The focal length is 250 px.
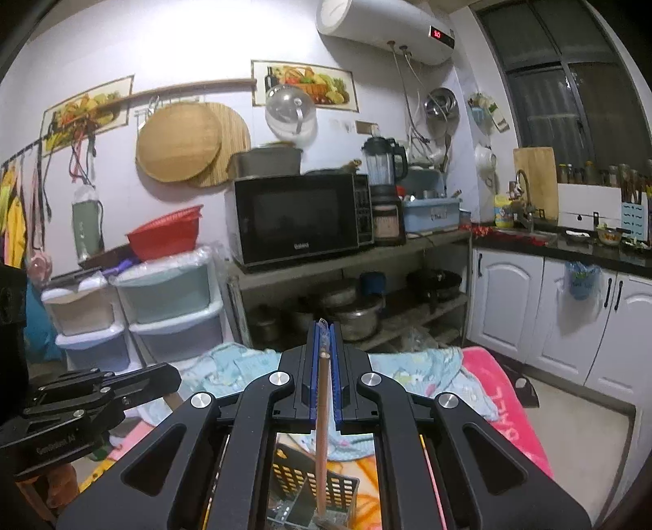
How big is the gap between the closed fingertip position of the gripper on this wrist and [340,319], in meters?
0.811

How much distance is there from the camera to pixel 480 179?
1.323m

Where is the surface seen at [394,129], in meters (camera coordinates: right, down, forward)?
(0.423, -0.827, 1.296)

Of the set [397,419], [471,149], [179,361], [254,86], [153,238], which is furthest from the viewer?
[471,149]

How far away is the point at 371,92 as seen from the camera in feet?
3.929

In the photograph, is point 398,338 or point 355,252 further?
point 398,338

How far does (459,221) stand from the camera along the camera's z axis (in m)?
1.207

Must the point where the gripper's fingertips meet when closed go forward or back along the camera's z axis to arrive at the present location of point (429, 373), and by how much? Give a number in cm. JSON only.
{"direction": "forward", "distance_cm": 36.0}

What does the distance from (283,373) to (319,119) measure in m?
1.291

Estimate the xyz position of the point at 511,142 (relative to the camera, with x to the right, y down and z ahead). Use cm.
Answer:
(129.2, -86.0, 119.4)

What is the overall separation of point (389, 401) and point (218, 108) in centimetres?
118.4

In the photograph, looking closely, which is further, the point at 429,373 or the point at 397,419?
the point at 429,373

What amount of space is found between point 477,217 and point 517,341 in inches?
31.55

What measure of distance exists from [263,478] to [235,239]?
79.7cm

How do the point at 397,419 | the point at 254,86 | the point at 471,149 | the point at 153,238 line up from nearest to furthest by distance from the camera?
1. the point at 397,419
2. the point at 153,238
3. the point at 254,86
4. the point at 471,149

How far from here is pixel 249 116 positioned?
0.956 metres

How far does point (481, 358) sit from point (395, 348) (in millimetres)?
583

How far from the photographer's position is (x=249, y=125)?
0.965 meters

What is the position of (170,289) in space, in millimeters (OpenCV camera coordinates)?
(-452, 65, 642)

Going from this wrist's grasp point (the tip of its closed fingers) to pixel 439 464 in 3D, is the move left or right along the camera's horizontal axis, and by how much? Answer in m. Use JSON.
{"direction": "right", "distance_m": 0.033}

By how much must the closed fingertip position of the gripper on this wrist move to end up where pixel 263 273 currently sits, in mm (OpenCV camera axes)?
(-179, -18, 598)

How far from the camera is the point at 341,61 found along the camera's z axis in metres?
1.083

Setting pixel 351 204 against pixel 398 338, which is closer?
pixel 351 204

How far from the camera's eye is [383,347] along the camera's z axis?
3.394ft

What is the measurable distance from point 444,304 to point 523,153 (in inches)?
46.12

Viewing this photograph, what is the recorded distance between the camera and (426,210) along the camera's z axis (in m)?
1.066

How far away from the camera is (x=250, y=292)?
1083 millimetres
